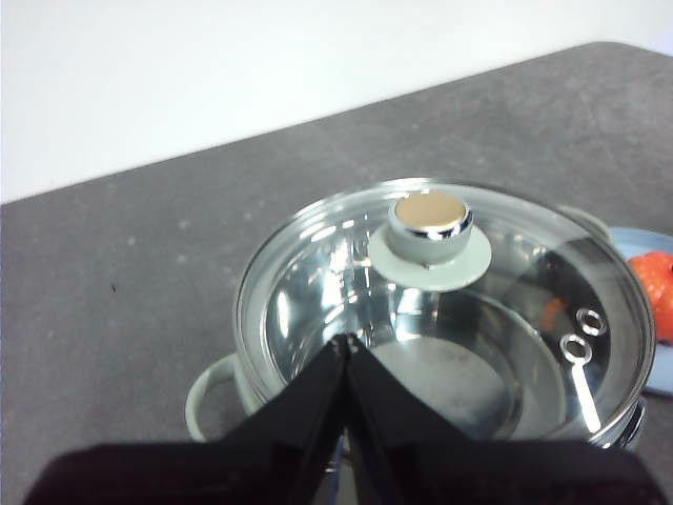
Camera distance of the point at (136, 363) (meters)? 0.441 metres
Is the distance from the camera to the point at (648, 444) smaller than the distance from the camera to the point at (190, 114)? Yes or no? yes
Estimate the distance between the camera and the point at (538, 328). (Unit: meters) 0.333 metres
